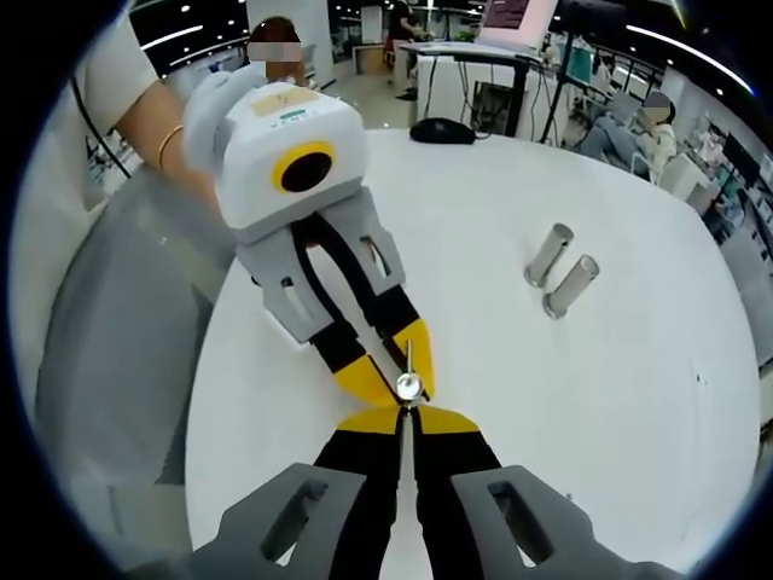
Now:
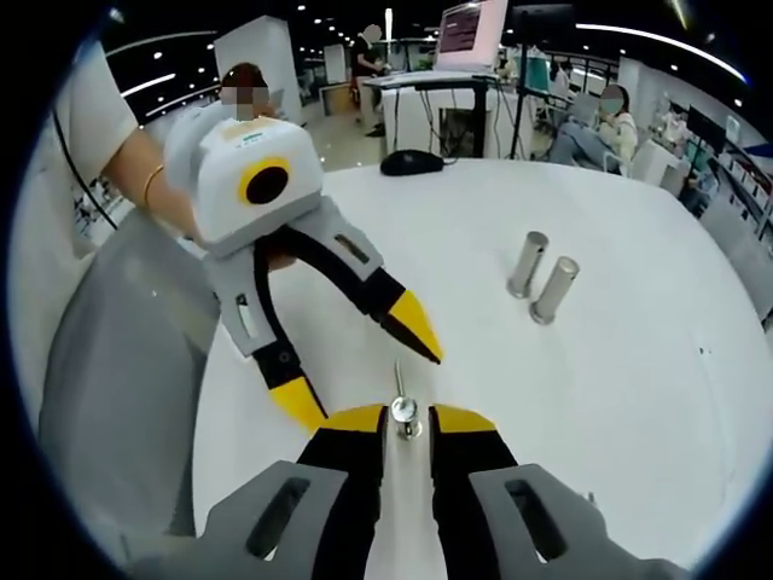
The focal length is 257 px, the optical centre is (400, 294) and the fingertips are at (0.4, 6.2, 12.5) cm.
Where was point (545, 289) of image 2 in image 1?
[562, 283]
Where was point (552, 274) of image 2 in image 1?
[572, 270]
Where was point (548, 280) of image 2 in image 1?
[567, 276]
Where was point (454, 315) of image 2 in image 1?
[467, 297]
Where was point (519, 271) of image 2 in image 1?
[539, 260]
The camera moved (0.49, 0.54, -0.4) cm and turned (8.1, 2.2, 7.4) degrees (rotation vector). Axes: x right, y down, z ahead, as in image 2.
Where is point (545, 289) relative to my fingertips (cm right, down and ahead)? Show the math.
Match in image 1: (562, 283)
Lens distortion: too large to triangulate
Depth ≈ 19.1 cm
Right of the camera ≈ 12.2 cm
Down from the camera ≈ -0.4 cm
Offset = (right, down, depth) - fingertips = (12.2, -0.4, 19.1) - (0.4, 6.2, 12.5) = (11.8, -6.6, 6.6) cm
Is that point where the fingertips would close? no
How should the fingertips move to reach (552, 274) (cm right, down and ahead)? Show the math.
Match in image 1: (572, 270)
Lens distortion: too large to triangulate
Depth ≈ 17.7 cm
Right of the camera ≈ 12.0 cm
Down from the camera ≈ -1.6 cm
Offset = (right, down, depth) - fingertips = (12.0, -1.6, 17.7) - (0.4, 6.2, 12.5) = (11.6, -7.8, 5.2) cm
Is that point where the fingertips would close? no
